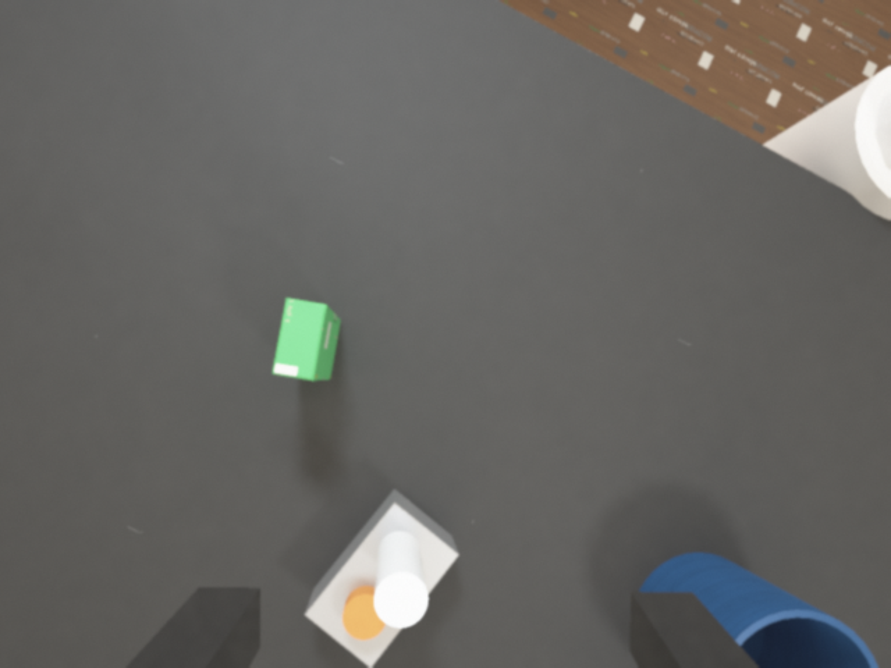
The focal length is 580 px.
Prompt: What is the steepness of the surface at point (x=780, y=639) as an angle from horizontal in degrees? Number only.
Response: 90

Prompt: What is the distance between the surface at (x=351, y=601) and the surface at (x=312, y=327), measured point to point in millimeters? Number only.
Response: 121

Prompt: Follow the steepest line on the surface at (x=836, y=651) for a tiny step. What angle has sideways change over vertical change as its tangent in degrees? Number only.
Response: 0

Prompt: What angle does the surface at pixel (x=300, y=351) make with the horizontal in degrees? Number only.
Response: 0

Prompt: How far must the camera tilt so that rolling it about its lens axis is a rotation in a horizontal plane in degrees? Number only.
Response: 7

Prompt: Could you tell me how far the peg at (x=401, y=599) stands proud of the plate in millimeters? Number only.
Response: 56

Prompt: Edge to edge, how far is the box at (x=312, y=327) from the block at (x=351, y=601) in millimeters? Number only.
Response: 65

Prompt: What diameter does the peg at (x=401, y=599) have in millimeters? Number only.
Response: 19

